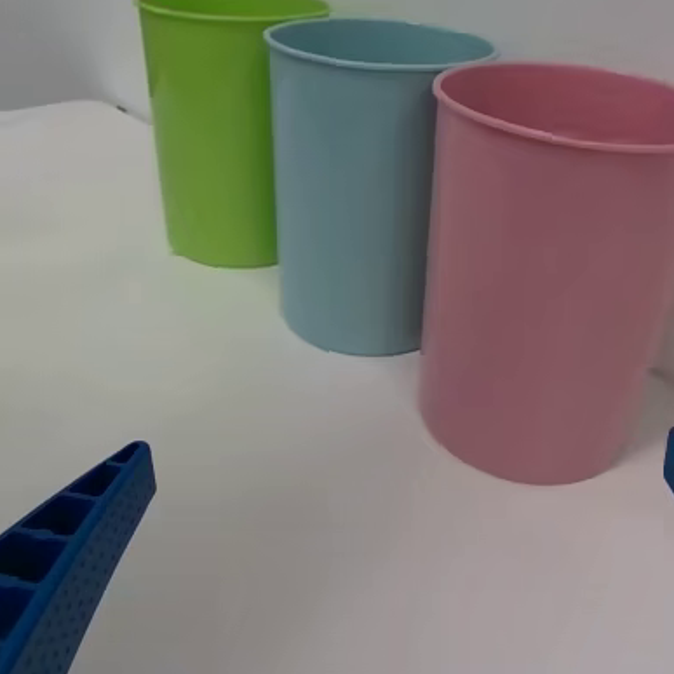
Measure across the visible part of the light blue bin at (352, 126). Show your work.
Real span ≈ 26.6 cm
Edge pixels: (329, 349), (384, 21)
Span in the image = sqrt((384 - 329)^2 + (349 - 21)^2) = 333 px
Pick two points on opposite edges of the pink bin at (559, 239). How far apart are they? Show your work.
Real span ≈ 26.4 cm
Edge pixels: (566, 481), (585, 68)
Span in the image = sqrt((585 - 566)^2 + (481 - 68)^2) = 413 px
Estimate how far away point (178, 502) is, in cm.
39.1
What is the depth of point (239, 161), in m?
0.572
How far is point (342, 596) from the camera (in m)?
0.348
